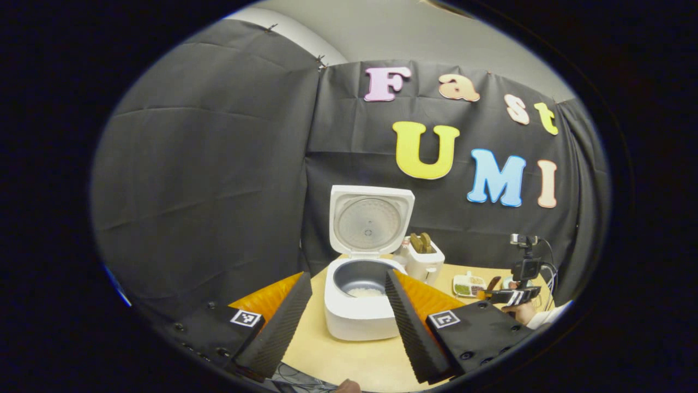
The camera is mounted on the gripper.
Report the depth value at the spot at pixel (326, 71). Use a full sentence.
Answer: The depth at the spot at pixel (326, 71) is 38.3 in.
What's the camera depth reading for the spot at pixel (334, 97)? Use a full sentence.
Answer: The photo places the spot at pixel (334, 97) at a depth of 39.3 in.
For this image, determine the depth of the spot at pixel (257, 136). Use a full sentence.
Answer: The distance from the camera to the spot at pixel (257, 136) is 27.9 in.
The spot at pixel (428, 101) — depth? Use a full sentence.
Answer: The depth of the spot at pixel (428, 101) is 30.7 in.
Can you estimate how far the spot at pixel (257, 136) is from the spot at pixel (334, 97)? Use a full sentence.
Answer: The spot at pixel (334, 97) and the spot at pixel (257, 136) sit about 24.8 in from each other.
